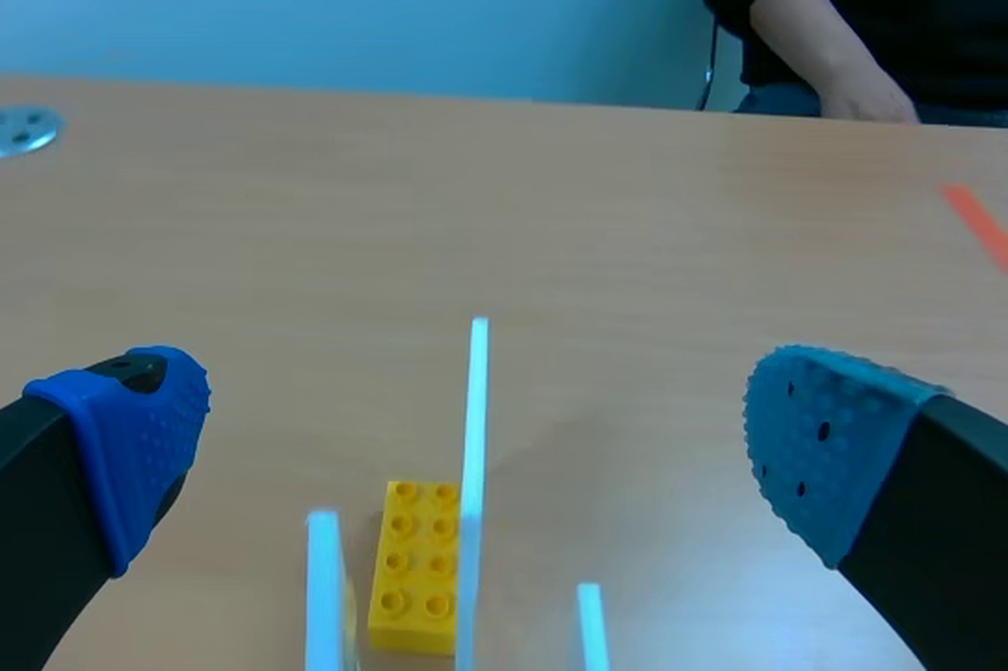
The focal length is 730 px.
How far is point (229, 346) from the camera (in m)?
0.383
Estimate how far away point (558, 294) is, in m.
0.414
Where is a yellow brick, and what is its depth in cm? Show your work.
Position in the image: (415, 582)
Edge pixels: (411, 651), (417, 483)
Size in the image = √((417 - 411)² + (651 - 483)²) = 168 px
Actual size ≈ 6.3 cm
Distance = focal length · actual size / size in the image = 730 · 6.3 / 168 = 27.4 cm
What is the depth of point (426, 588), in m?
0.264
